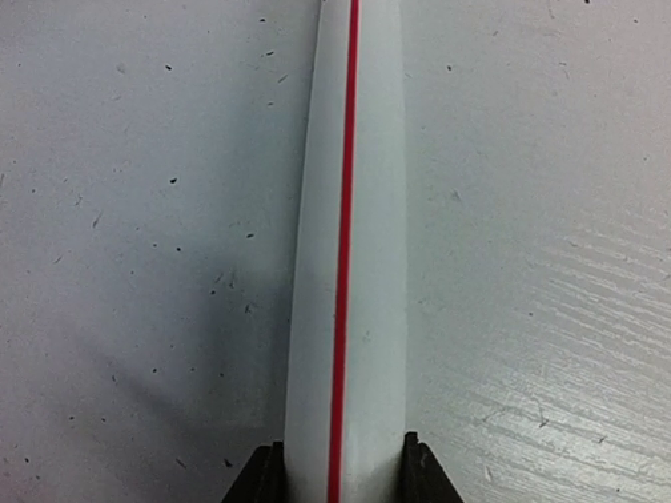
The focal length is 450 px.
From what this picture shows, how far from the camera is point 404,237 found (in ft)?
0.379

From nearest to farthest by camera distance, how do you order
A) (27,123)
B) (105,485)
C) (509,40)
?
(105,485) < (509,40) < (27,123)

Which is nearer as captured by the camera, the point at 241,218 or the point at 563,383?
the point at 563,383

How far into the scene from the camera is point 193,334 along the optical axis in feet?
0.379

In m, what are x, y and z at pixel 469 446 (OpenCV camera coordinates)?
(0.031, 0.046, 0.097)

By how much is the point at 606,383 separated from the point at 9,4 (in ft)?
1.127

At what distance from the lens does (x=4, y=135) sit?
0.516ft

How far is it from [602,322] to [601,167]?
0.045 metres

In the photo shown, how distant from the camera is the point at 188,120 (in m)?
0.139

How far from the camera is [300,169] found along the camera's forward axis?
0.415ft

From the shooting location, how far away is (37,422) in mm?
113

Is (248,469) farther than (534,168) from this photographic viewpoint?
No

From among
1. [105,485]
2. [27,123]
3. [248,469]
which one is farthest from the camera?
[27,123]

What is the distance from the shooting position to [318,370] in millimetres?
97

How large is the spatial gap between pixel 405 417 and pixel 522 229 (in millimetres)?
56

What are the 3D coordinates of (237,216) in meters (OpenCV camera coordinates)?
(-0.027, -0.010, 0.125)

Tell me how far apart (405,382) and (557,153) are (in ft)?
0.251

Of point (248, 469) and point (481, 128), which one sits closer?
point (248, 469)

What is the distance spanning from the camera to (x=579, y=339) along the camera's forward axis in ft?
0.329

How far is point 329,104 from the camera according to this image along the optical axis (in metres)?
0.126

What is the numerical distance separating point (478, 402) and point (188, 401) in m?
0.073

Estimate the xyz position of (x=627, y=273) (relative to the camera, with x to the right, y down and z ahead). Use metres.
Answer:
(0.077, 0.007, 0.103)

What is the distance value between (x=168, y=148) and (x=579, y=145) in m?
0.127
